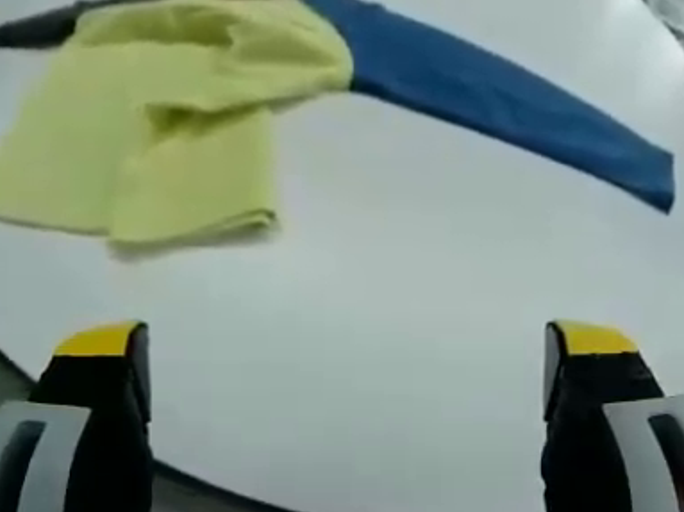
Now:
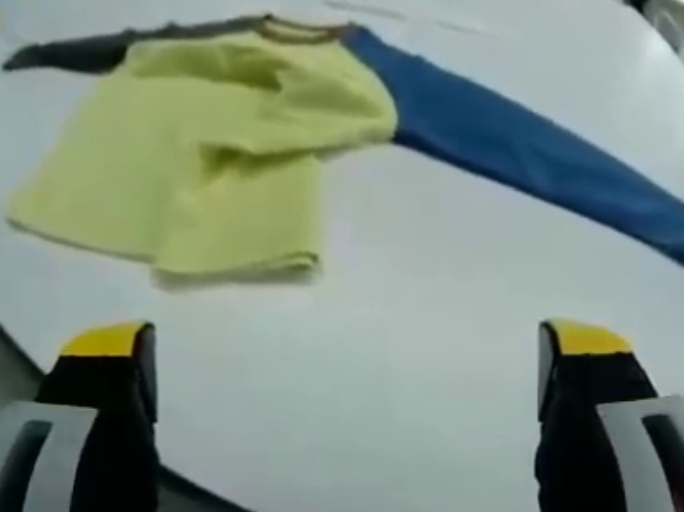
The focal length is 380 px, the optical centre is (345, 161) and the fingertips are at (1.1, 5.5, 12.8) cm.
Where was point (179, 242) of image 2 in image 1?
[133, 210]
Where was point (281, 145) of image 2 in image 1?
[233, 100]
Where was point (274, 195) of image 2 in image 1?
[227, 152]
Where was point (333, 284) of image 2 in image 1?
[292, 242]
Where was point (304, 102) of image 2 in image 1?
[256, 55]
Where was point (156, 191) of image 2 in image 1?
[108, 161]
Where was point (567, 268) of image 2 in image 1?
[537, 216]
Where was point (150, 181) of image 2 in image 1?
[103, 150]
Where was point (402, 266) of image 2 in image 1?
[364, 219]
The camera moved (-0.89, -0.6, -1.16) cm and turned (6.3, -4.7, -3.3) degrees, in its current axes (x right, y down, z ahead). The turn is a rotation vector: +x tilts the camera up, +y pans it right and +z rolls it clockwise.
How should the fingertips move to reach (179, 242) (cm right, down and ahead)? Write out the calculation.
Same point in image 1: (133, 210)
Lens distortion: too large to triangulate
Estimated depth ≈ 22.3 cm
Right of the camera ≈ -10.6 cm
Down from the camera ≈ 5.2 cm
From the fingertips = (right, down, depth) − fingertips = (-10.6, 5.2, 22.3) − (1.1, 5.5, 12.8) = (-11.7, -0.3, 9.5) cm
Would closing now pinch that exact spot? no
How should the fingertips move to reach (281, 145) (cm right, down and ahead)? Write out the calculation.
Same point in image 1: (233, 100)
Lens distortion: too large to triangulate
Estimated depth ≈ 29.2 cm
Right of the camera = (x − centre x) × depth ÷ focal length = (281 − 345) × 29.2 ÷ 380 = -4.9 cm
Down from the camera = (y − centre y) × depth ÷ focal length = (145 − 161) × 29.2 ÷ 380 = -1.2 cm
From the fingertips = (right, down, depth) − fingertips = (-4.9, -1.2, 29.2) − (1.1, 5.5, 12.8) = (-6.0, -6.7, 16.4) cm
Would closing now pinch that exact spot? no
